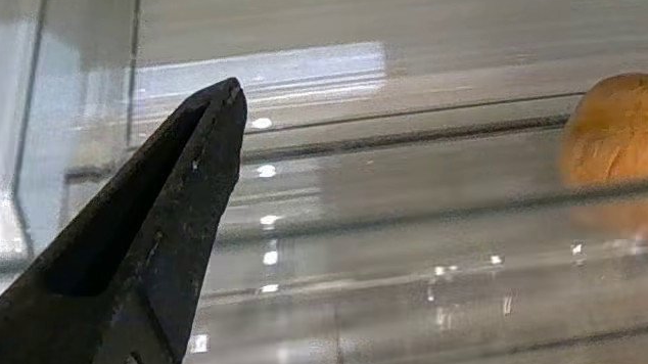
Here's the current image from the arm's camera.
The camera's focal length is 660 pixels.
Pixel 543,135: more than 70 cm from the lens or not? No
Checking: how far is pixel 525,168 from my camera right now? No need to be exact. 34 cm
What depth would a depth sensor at the camera report for pixel 323,174? No need to be exact. 36 cm
